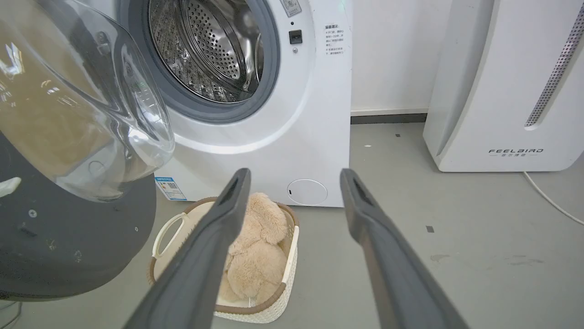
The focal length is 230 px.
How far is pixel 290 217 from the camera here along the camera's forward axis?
1.672 feet

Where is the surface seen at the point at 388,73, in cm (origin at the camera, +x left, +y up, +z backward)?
(-38.5, 34.9, -87.7)

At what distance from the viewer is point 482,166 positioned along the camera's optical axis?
685 millimetres

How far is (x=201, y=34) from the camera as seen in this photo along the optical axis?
765mm

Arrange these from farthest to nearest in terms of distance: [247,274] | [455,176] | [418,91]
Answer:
[418,91], [455,176], [247,274]

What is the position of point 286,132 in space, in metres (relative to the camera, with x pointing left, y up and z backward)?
(0.011, 0.069, -0.514)

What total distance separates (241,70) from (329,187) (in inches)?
22.06

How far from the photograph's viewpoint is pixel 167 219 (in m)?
0.751

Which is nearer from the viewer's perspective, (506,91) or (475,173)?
(506,91)

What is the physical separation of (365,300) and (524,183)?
624mm

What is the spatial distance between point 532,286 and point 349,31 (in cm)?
65.1

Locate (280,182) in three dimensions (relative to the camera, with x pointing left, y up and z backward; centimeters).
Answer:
(2.8, -5.6, -62.6)

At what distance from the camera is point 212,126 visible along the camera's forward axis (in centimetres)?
56.3

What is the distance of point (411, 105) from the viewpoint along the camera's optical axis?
0.944 meters

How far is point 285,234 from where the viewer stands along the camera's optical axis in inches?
19.76

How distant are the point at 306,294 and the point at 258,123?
418mm

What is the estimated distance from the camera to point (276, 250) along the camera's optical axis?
1.642 feet

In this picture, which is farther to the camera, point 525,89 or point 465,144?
point 465,144

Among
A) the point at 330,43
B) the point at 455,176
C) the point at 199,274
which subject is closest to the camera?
the point at 199,274

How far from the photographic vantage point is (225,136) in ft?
1.882

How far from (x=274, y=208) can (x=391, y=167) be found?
0.505m

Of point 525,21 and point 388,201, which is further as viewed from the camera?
point 388,201

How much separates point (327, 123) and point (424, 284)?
1.440ft
